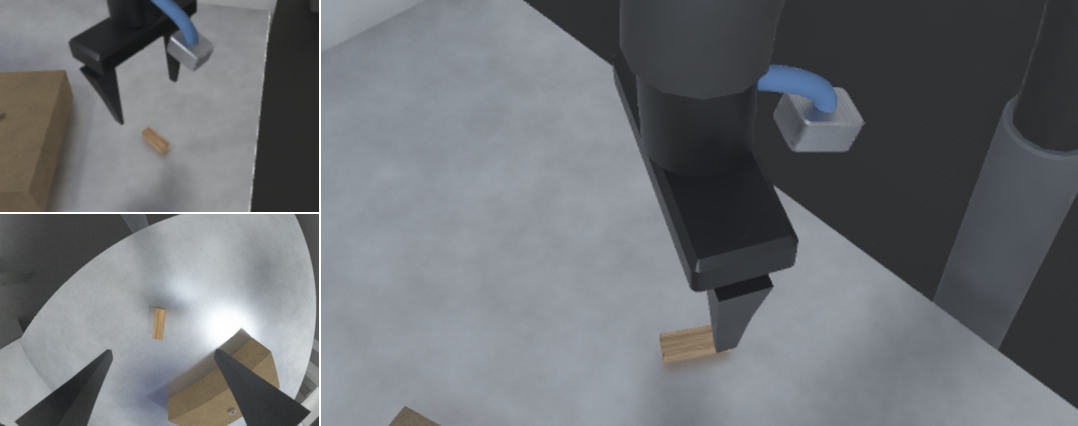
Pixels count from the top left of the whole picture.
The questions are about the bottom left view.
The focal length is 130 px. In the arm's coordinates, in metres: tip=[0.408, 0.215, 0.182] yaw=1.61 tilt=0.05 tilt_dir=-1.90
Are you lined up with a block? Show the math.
Block: pixel (158, 323)
Going straight down, the gripper lands at: (164, 326)
Gap right in the image ≈ -0.009 m
Gap up in the image ≈ 0.003 m
Image right, in the arm's axes = (cos(yaw), sin(yaw)) = (cos(1.61), sin(1.61)) = (-0.039, 0.999)
Image up, in the arm's axes = (-sin(yaw), cos(yaw)) = (-0.999, -0.039)
Move = gap right × image right + gap up × image up = -0.009 × (-0.039, 0.999) + 0.003 × (-0.999, -0.039) = (-0.003, -0.009) m
New position = tip + move = (0.408, 0.215) + (-0.003, -0.009) = (0.405, 0.206) m
Distance to move = √((-0.003)² + (-0.009)²) = 0.009 m
Lined up (within 0.02 m)? 0.009 < 0.02, so yes
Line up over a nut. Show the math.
Nut: pixel (232, 411)
Going straight down, the gripper lands at: (164, 326)
Gap right in the image ≈ 0.155 m
Gap up in the image ≈ -0.175 m
Image right, in the arm's axes = (cos(yaw), sin(yaw)) = (cos(1.61), sin(1.61)) = (-0.039, 0.999)
Image up, in the arm's axes = (-sin(yaw), cos(yaw)) = (-0.999, -0.039)
Move = gap right × image right + gap up × image up = 0.155 × (-0.039, 0.999) + (-0.175) × (-0.999, -0.039) = (0.169, 0.162) m
New position = tip + move = (0.408, 0.215) + (0.169, 0.162) = (0.577, 0.377) m
Distance to move = √(0.169² + 0.162²) = 0.234 m
Lined up before the move (within 0.02 m)? 0.234 ≥ 0.02, so no
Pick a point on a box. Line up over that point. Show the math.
Box: pixel (215, 395)
Going straight down, the gripper lands at: (164, 326)
Gap right in the image ≈ 0.101 m
Gap up in the image ≈ -0.119 m
Image right, in the arm's axes = (cos(yaw), sin(yaw)) = (cos(1.61), sin(1.61)) = (-0.039, 0.999)
Image up, in the arm's axes = (-sin(yaw), cos(yaw)) = (-0.999, -0.039)
Move = gap right × image right + gap up × image up = 0.101 × (-0.039, 0.999) + (-0.119) × (-0.999, -0.039) = (0.115, 0.106) m
New position = tip + move = (0.408, 0.215) + (0.115, 0.106) = (0.523, 0.321) m
Distance to move = √(0.115² + 0.106²) = 0.156 m
Lined up before the move (within 0.02 m)? 0.156 ≥ 0.02, so no
